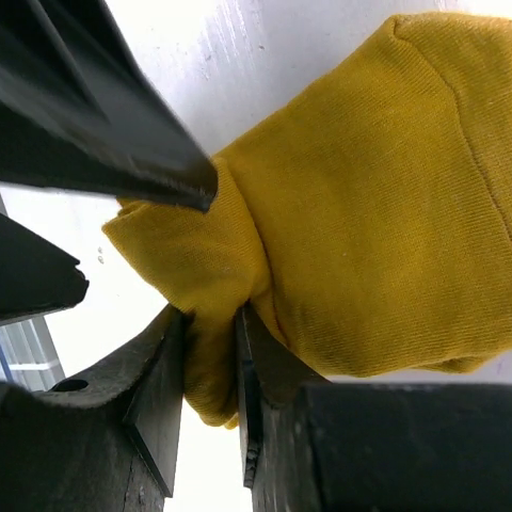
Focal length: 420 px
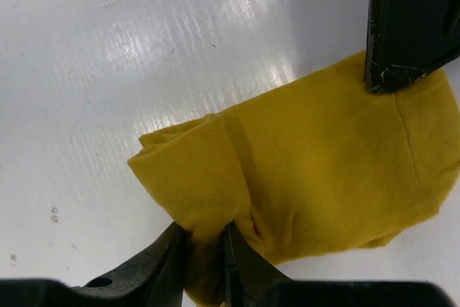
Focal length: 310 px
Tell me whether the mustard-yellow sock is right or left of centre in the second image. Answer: right
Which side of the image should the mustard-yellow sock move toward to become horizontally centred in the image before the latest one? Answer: left
